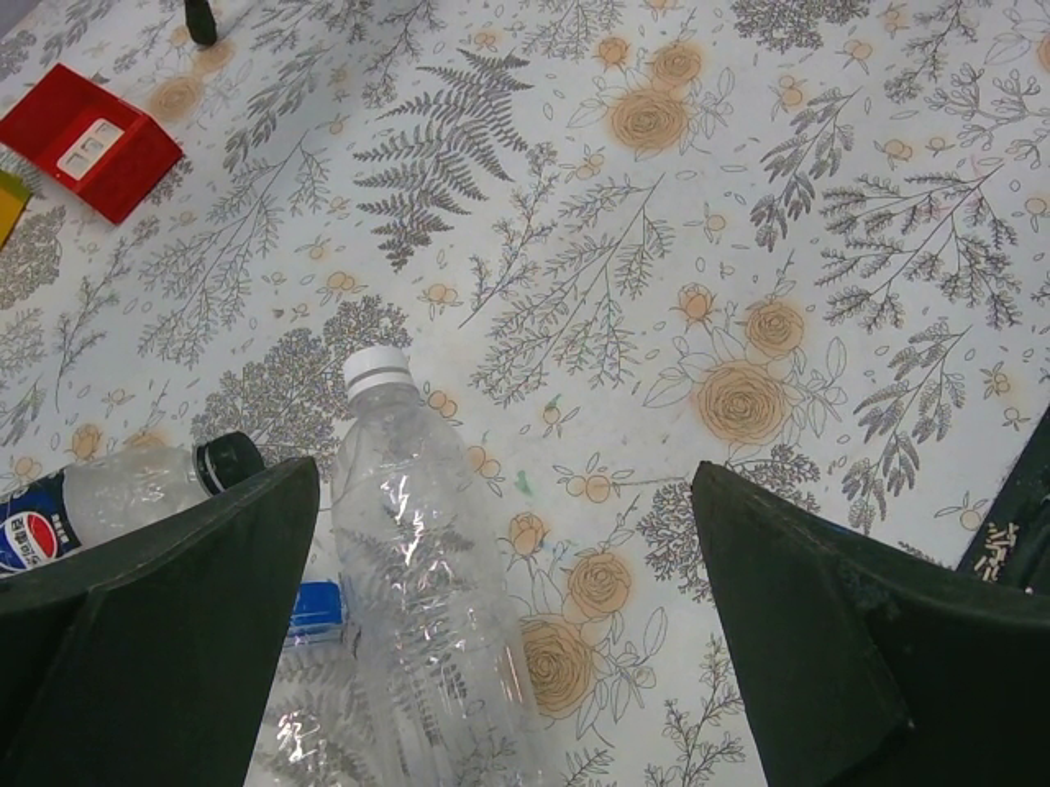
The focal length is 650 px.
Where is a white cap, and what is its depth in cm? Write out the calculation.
Pixel: (373, 368)
Endpoints: (344, 377), (406, 361)
Size in pixels = √((406 - 344)² + (377 - 361)²) = 64 px
True size ≈ 2.8 cm
Depth = focal length · true size / size in pixels = 650 · 2.8 / 64 = 28.4 cm
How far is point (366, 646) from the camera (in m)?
0.290
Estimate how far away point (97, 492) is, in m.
0.278
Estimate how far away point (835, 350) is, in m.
0.299
